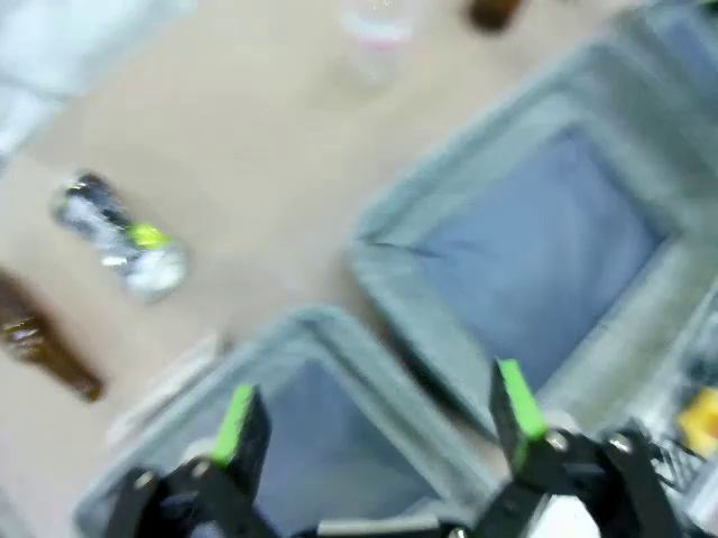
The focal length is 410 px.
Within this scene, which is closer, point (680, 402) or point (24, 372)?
point (24, 372)

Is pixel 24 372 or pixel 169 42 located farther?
pixel 169 42

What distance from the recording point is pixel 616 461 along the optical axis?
0.080 metres

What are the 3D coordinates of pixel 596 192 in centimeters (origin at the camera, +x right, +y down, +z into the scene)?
(22.7, -8.0, 34.0)

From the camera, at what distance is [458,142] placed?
0.261m

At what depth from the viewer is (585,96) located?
0.321m

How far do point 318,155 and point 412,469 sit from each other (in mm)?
276

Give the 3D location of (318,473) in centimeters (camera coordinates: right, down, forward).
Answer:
(-3.4, 16.1, 30.4)

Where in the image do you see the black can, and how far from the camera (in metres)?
[117, 233], 0.276 metres

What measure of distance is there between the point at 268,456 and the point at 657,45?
52.7 centimetres

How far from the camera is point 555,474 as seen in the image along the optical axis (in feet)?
0.272

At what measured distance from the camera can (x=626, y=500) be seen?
6.9cm

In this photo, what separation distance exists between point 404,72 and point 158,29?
27.5cm

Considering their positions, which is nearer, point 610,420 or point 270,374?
point 610,420

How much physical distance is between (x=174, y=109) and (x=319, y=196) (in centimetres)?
17.1

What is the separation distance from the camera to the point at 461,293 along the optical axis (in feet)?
1.052

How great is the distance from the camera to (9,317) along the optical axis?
25.9 cm

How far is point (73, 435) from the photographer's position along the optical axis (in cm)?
29.3
